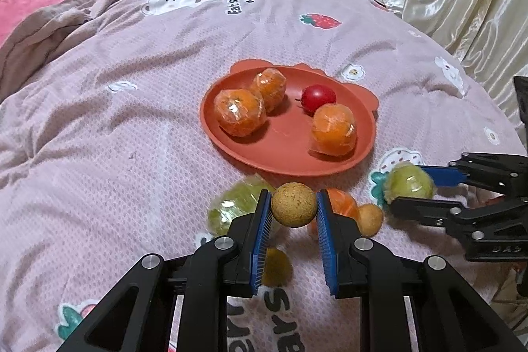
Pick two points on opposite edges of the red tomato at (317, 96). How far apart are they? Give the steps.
Physical size ≈ 3.5 cm
Endpoints: (301, 104), (333, 89)
Size in the image = sqrt((333 - 301)^2 + (104 - 89)^2) = 35 px
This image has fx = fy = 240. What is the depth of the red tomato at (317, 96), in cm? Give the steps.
Distance = focal length * physical size / size in the image = 240 * 3.5 / 35 = 24.0 cm
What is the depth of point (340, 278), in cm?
6.7
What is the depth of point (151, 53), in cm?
23.0
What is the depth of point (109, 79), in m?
0.197
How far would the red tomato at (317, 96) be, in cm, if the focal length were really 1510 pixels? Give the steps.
Distance = focal length * physical size / size in the image = 1510 * 3.5 / 35 = 151.0 cm
